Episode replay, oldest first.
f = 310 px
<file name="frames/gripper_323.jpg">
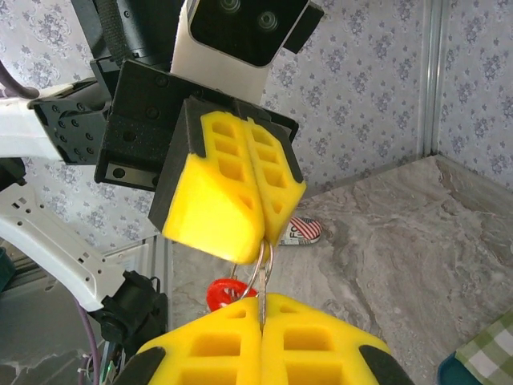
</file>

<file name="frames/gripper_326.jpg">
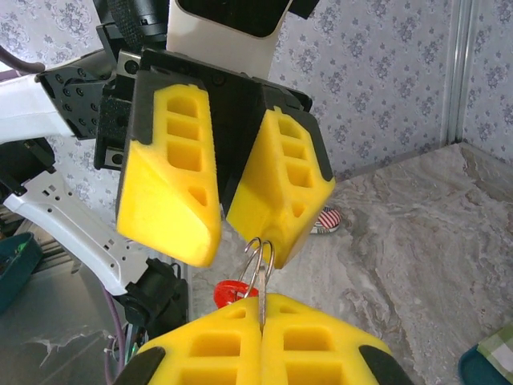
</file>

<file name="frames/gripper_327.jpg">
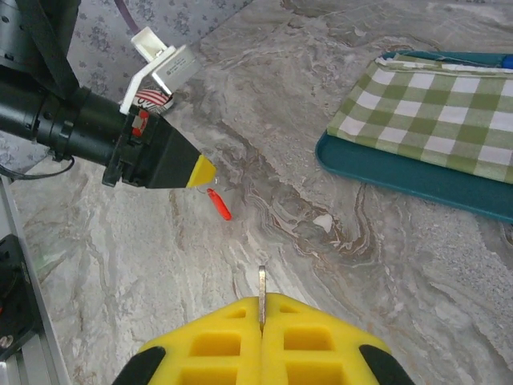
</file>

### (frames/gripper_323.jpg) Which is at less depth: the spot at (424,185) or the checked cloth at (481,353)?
The checked cloth at (481,353).

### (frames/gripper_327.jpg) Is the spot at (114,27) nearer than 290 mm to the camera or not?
nope

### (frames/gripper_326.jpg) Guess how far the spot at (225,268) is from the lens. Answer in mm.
It's roughly 643 mm from the lens.

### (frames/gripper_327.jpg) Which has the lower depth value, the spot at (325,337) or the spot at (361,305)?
The spot at (325,337) is nearer the lens.

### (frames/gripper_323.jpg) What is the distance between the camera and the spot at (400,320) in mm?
Its depth is about 472 mm.

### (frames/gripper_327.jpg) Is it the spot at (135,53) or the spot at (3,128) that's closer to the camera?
The spot at (3,128) is the nearer one.

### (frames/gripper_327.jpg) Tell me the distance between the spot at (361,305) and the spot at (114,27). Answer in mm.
678 mm or so.

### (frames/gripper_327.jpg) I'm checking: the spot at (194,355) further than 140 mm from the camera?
nope

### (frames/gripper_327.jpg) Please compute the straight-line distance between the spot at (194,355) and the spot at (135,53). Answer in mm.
About 743 mm.

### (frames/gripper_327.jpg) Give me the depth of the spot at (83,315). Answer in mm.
Roughly 353 mm.

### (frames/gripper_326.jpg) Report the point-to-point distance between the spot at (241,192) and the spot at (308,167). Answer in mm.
Roughly 36 mm in a straight line.

